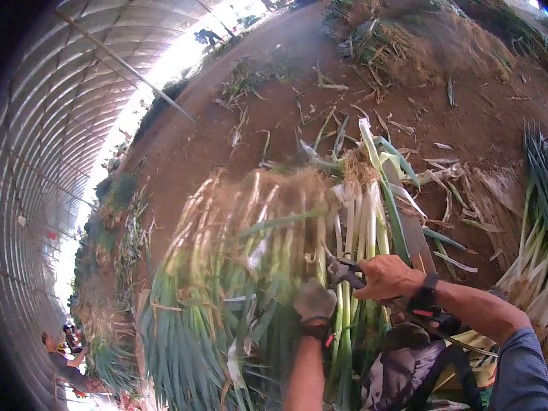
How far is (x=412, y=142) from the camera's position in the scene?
31.97 inches

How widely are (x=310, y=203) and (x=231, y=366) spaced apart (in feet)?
1.883

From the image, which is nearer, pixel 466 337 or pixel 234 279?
pixel 466 337

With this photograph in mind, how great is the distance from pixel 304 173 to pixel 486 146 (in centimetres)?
87.1

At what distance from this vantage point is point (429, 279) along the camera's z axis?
10.60 inches

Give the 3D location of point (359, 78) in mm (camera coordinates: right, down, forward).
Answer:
(565, -912, 1205)

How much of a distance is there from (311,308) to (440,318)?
0.940 ft

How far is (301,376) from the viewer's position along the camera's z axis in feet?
0.978

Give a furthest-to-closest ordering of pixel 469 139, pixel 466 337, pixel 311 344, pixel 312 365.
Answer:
pixel 469 139
pixel 311 344
pixel 312 365
pixel 466 337

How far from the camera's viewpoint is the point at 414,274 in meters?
0.293

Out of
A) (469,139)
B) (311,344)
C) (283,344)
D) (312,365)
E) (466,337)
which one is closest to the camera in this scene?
(466,337)

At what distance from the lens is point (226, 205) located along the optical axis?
79.9 cm

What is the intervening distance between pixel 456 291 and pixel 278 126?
1409 millimetres

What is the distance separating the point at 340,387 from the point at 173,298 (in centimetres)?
58.8

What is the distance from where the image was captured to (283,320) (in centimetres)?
49.6

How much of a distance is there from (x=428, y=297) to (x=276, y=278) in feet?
1.417

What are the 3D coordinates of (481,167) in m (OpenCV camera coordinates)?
(0.854, -0.185, 0.545)

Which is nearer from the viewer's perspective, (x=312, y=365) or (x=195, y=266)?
(x=312, y=365)

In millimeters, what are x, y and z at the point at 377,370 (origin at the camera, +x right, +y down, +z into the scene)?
(193, 324, 281)

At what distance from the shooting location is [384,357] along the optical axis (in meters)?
0.280

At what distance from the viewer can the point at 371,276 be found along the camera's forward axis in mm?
344

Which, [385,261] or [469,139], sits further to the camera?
[469,139]

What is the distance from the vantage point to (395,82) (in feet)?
3.243
